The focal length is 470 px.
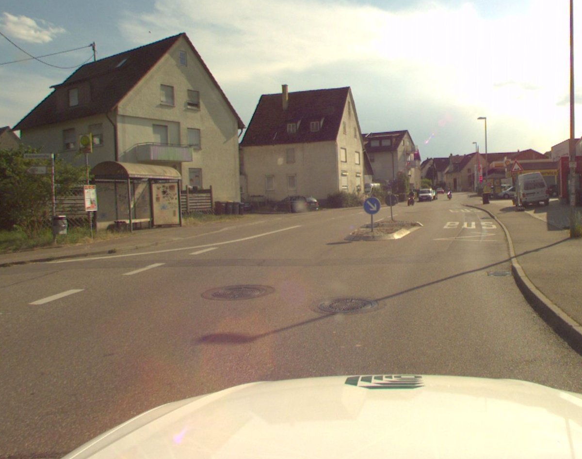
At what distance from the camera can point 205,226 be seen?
77.9 feet

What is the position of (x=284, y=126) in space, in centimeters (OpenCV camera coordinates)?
(-35, -1075, 4966)

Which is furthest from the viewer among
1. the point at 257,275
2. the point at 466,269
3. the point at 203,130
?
the point at 203,130

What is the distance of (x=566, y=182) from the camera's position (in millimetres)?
28594

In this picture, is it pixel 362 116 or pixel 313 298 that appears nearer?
pixel 313 298

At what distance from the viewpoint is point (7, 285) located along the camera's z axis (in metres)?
10.0

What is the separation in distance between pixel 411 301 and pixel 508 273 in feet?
9.64

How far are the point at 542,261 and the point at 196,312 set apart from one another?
6.93 meters

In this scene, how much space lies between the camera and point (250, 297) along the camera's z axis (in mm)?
7725

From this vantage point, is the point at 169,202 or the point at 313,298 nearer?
the point at 313,298

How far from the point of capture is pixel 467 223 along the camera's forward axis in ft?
69.3

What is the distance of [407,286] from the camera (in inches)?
306

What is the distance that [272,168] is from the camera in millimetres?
49078

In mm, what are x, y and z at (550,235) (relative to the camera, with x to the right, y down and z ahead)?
(8324, 227, 13900)

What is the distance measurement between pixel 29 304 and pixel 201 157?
86.8ft

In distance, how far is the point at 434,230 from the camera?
1836 cm

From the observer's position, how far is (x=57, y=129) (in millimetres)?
33839

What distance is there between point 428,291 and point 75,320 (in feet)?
16.1

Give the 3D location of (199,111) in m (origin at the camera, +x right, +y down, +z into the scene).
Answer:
(-5.97, -8.08, 33.49)

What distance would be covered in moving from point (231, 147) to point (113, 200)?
16594 millimetres

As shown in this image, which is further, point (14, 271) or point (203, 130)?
point (203, 130)

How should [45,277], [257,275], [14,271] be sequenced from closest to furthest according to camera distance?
[257,275] < [45,277] < [14,271]

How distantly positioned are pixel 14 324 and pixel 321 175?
41158mm
